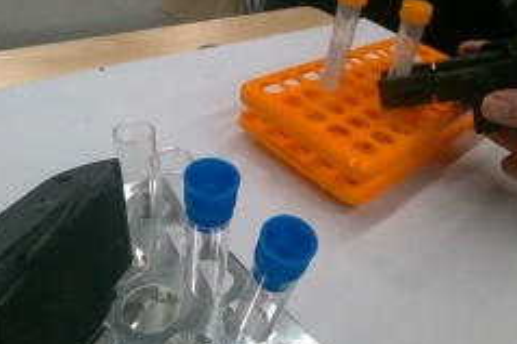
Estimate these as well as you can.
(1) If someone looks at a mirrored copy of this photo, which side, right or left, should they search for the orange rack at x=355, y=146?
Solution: Left.
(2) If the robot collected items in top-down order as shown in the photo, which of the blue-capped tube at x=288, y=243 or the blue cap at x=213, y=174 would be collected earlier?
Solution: The blue cap.
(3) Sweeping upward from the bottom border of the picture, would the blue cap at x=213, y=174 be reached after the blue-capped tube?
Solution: Yes.
